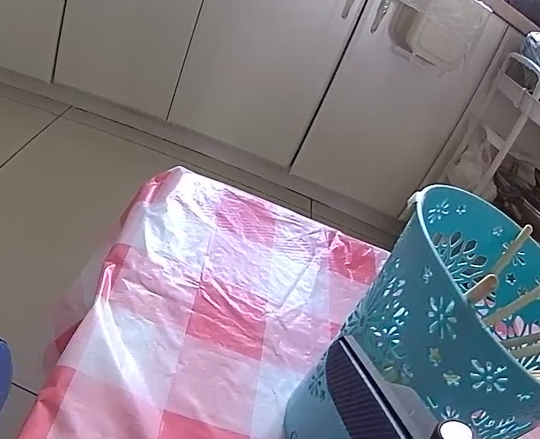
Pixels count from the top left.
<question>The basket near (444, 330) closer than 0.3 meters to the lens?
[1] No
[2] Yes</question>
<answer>2</answer>
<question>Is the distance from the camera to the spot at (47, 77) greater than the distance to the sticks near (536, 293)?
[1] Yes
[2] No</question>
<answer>1</answer>
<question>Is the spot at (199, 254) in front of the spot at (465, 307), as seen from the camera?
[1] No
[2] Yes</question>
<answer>1</answer>
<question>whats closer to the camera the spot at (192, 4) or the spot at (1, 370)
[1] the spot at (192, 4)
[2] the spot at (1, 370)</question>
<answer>2</answer>
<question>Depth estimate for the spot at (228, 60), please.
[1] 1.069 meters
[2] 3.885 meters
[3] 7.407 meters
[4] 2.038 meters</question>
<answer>1</answer>
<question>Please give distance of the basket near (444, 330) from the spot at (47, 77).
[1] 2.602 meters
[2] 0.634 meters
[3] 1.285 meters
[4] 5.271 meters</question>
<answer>3</answer>
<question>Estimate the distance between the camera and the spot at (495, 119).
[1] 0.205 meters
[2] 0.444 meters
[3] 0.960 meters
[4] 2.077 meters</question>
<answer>3</answer>
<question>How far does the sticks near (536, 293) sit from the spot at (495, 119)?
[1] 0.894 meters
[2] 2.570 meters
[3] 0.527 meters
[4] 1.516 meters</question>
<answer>1</answer>
